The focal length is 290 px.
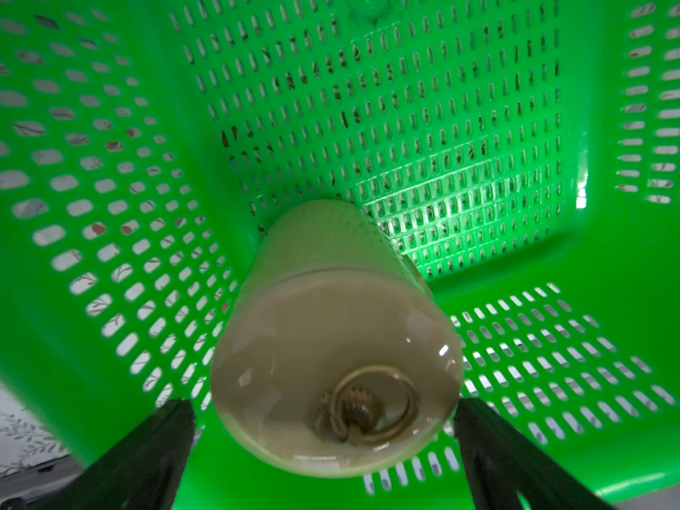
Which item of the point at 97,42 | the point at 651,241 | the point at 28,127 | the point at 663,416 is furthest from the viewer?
the point at 651,241

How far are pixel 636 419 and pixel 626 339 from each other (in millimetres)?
35

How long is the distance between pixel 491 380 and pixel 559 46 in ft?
0.509

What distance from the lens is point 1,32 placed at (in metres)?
0.072

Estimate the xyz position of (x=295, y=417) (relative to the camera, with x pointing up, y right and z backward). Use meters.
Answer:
(-0.043, -0.013, -0.081)

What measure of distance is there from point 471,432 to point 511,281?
0.368 ft

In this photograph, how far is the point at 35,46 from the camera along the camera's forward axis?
80mm

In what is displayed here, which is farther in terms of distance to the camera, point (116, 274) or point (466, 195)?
point (466, 195)

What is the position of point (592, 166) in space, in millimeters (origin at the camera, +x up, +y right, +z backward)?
(45, 138, -159)

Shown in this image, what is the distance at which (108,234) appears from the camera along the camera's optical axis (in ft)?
0.302

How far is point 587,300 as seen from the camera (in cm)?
15.9

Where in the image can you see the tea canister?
[331,336]

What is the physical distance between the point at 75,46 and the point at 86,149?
1.32 inches

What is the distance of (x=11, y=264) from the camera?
6.7 cm

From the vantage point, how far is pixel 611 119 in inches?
5.79

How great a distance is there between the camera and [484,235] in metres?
0.169

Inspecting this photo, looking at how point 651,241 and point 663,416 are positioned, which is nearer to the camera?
point 663,416

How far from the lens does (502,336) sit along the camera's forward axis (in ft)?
0.526
